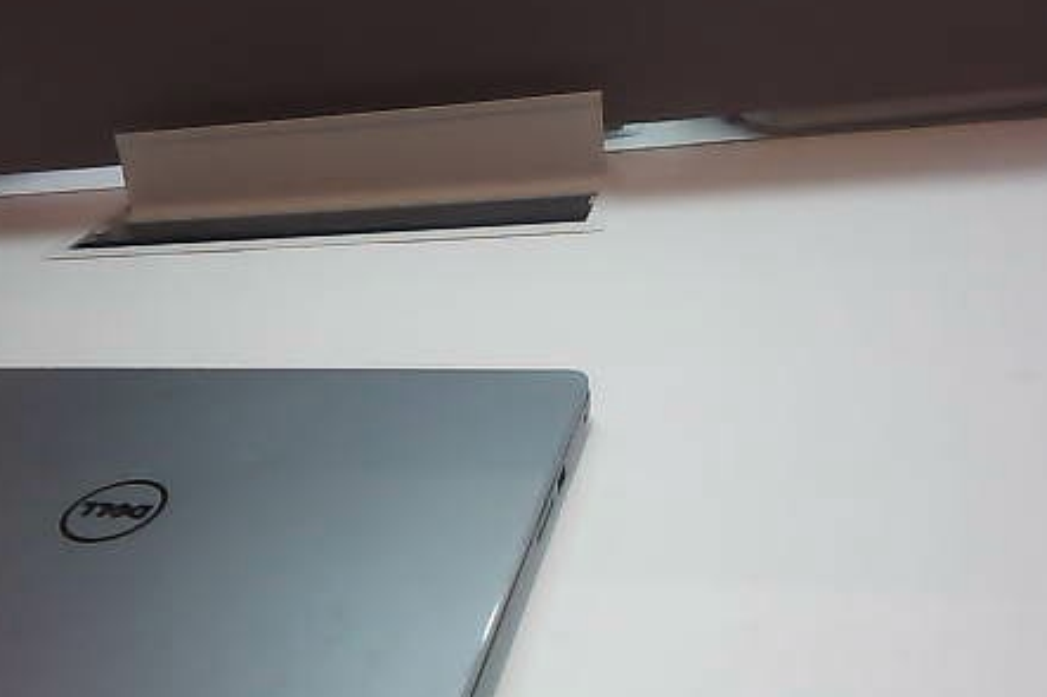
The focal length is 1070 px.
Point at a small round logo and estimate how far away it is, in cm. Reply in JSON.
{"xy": [114, 511], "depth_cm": 40.7}
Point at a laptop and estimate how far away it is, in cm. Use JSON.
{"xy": [225, 596], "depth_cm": 35.1}
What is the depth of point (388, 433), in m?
0.425
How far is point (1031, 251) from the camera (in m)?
0.521
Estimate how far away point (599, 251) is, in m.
0.609
